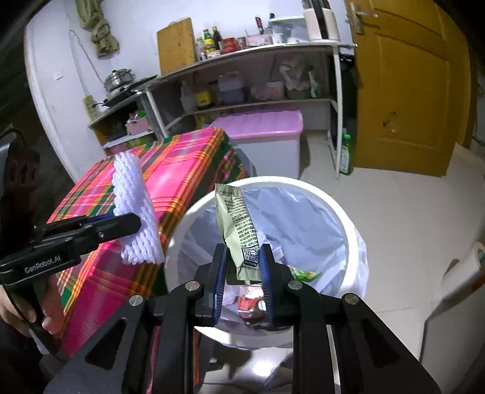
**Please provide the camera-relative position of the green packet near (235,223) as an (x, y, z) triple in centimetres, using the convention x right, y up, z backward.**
(-0.4, -1.4, -13.3)

